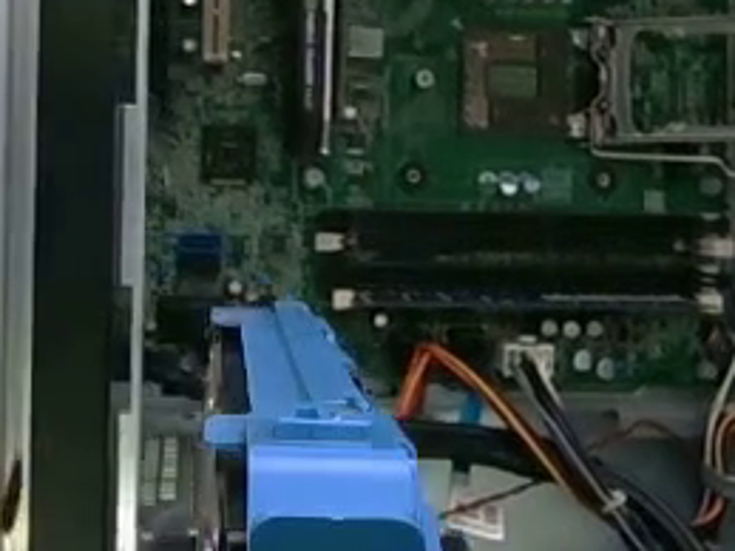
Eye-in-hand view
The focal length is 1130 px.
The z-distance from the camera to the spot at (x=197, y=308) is 420 millimetres.
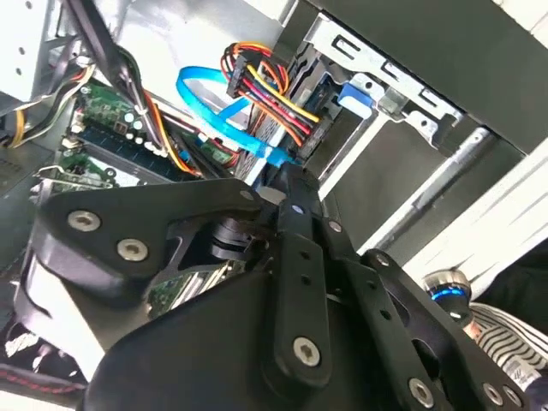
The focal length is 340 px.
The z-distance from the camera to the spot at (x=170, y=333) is 62 millimetres.
